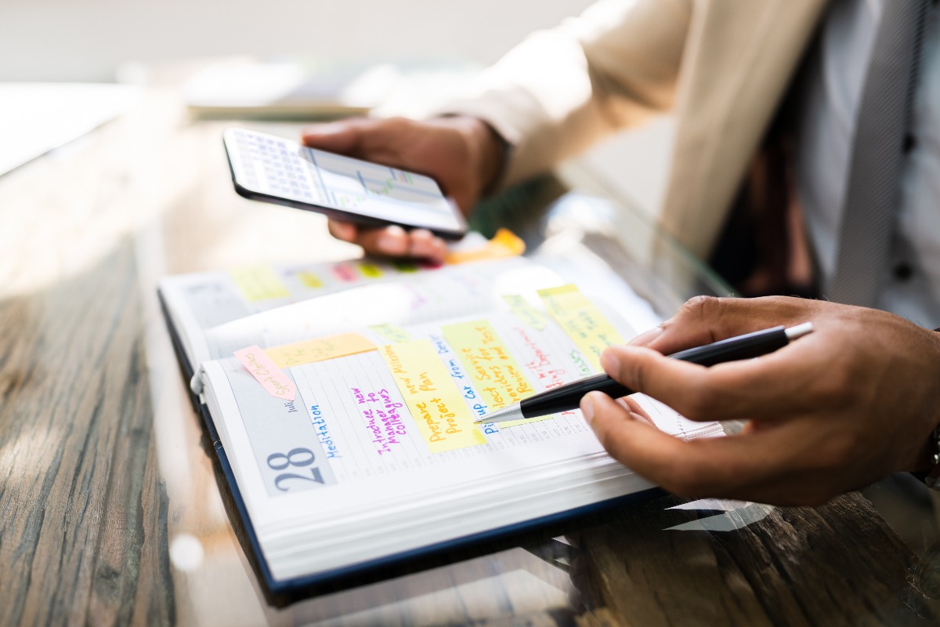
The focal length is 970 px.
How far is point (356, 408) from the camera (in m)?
0.375
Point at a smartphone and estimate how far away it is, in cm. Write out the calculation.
Position in the image: (338, 184)
Endpoints: (225, 152), (464, 222)
Apparent size = sqrt((464 - 225)^2 + (222 - 152)^2) = 249 px
Real size: about 13.3 cm
Depth = focal length * real size / apparent size = 970 * 13.3 / 249 = 51.8 cm
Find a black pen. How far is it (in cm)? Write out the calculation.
Position in the image: (619, 390)
Endpoints: (475, 421), (810, 325)
Apparent size = sqrt((810 - 475)^2 + (421 - 325)^2) = 348 px
Real size: about 12.9 cm
Depth = focal length * real size / apparent size = 970 * 12.9 / 348 = 36.0 cm
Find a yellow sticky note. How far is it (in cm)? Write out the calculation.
Position in the image: (432, 396)
Endpoints: (399, 344), (464, 447)
Apparent size = sqrt((464 - 399)^2 + (447 - 344)^2) = 122 px
Real size: about 4.9 cm
Depth = focal length * real size / apparent size = 970 * 4.9 / 122 = 39.0 cm
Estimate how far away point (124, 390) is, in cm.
42.6
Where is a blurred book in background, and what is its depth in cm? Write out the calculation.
Position in the image: (320, 88)
Endpoints: (182, 91), (479, 71)
Apparent size = sqrt((479 - 182)^2 + (91 - 71)^2) = 298 px
Real size: about 24.4 cm
Depth = focal length * real size / apparent size = 970 * 24.4 / 298 = 79.4 cm
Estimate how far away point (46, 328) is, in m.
0.467
